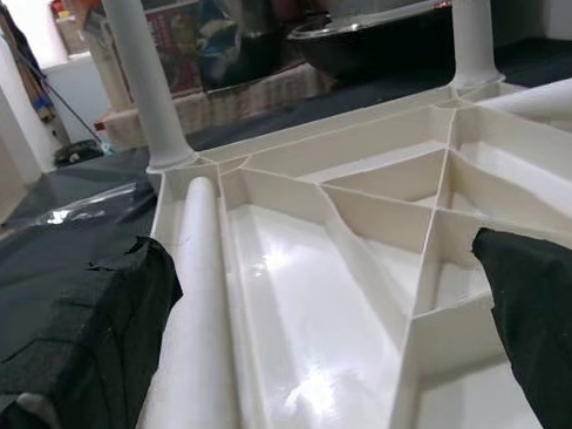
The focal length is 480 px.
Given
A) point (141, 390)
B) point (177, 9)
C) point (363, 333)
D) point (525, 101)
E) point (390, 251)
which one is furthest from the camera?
point (177, 9)

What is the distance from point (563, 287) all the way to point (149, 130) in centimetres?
43.9

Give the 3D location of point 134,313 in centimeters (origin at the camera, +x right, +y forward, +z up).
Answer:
(-2.6, 8.3, -1.7)

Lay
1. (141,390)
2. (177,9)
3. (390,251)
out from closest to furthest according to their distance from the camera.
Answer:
(141,390) < (390,251) < (177,9)

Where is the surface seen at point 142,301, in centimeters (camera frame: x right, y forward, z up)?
(-2.5, 8.6, -1.6)

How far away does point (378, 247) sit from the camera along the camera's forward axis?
12.15 inches

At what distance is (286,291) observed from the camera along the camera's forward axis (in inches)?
11.26

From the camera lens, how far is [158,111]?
1.503 ft

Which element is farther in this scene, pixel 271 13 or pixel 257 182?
pixel 271 13

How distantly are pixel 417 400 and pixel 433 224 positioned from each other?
10.1 cm

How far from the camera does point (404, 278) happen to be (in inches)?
10.77

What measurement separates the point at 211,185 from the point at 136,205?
0.323ft

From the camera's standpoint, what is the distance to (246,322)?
0.27m

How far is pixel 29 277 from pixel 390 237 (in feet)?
0.95

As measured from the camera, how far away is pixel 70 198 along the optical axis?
556 mm

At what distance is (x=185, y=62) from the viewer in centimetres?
109.2

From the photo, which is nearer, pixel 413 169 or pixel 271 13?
pixel 413 169

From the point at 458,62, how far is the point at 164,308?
0.49 m

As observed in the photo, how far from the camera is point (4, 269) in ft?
1.38

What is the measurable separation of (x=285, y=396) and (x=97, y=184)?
44.9 cm

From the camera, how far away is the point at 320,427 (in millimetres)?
194

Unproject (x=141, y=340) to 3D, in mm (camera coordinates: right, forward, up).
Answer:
(-25, 86, -22)
